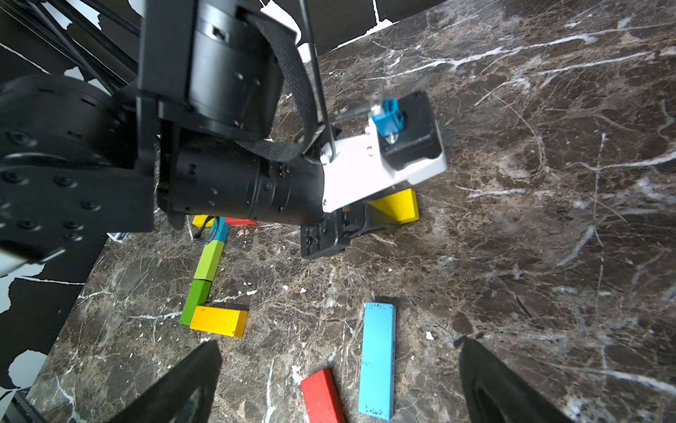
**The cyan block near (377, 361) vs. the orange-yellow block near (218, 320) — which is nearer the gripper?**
the cyan block

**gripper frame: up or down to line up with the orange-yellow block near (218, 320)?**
down

